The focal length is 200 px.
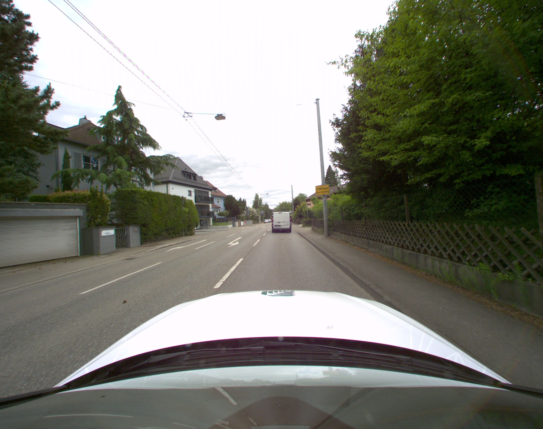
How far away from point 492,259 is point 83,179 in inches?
913

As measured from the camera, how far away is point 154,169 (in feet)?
66.4

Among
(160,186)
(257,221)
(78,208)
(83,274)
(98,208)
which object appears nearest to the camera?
(83,274)

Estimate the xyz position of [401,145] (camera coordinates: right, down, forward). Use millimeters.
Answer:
(2582, -1361, 4155)

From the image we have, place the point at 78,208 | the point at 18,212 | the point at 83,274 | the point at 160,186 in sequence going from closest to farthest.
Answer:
the point at 83,274 → the point at 18,212 → the point at 78,208 → the point at 160,186

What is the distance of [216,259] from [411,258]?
5.94 metres

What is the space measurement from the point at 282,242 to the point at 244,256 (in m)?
4.04

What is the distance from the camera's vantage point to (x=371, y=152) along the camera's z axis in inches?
214

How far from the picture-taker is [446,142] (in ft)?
11.4

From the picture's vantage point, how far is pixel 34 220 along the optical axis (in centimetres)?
882

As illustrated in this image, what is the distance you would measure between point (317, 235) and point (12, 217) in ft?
47.1

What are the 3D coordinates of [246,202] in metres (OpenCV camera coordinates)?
(-11.14, -4.13, 77.41)

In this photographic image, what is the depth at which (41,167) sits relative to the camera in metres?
13.8

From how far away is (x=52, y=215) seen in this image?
9.15m

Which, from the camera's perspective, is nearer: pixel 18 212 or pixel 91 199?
pixel 18 212

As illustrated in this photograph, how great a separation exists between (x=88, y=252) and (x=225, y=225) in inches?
1028

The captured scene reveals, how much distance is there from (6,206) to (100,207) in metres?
3.10

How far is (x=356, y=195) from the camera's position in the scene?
9626mm

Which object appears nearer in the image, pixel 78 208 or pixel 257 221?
pixel 78 208

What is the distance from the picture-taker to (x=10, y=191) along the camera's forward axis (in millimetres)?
7366

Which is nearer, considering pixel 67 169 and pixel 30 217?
pixel 30 217

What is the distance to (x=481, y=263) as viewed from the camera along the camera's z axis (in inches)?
120

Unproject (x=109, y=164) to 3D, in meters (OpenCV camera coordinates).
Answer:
(-12.88, -3.74, 15.75)
